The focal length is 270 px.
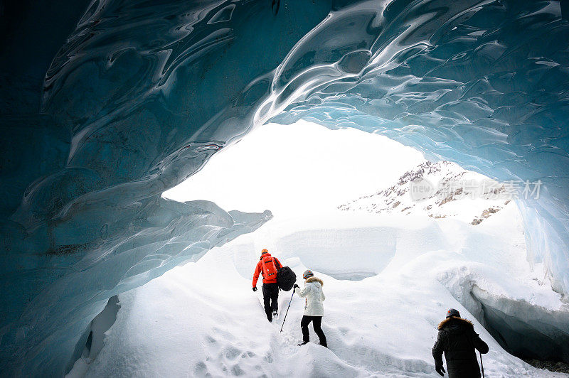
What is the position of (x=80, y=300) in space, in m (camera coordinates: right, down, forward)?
(-2.68, 1.48, 3.61)

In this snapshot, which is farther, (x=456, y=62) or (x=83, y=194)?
(x=456, y=62)

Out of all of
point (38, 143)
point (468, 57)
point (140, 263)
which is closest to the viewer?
point (38, 143)

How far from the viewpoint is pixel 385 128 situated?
671 cm

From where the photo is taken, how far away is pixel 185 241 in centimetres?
582

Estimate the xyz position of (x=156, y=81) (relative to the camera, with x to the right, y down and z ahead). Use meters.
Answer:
(-1.05, -0.89, 2.26)

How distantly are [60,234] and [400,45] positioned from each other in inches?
167

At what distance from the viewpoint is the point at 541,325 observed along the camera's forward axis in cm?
591

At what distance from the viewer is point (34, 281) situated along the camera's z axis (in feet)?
8.30

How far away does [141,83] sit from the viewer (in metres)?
2.18

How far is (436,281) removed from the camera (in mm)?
6898

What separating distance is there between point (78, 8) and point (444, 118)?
5503 mm

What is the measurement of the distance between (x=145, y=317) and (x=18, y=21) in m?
4.32

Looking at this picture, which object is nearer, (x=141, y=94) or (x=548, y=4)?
(x=141, y=94)

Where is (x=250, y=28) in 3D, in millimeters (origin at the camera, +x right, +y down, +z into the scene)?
(-298, -1385, 2365)

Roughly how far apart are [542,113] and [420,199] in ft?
101

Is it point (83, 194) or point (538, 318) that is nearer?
point (83, 194)

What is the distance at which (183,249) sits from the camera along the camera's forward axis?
606cm

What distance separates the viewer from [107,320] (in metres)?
4.94

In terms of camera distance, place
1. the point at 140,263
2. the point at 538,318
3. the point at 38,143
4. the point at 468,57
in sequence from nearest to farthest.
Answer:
the point at 38,143, the point at 468,57, the point at 140,263, the point at 538,318

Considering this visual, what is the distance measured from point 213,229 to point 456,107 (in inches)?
216

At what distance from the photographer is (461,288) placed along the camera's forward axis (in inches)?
267

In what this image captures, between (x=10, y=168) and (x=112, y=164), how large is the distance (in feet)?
2.26
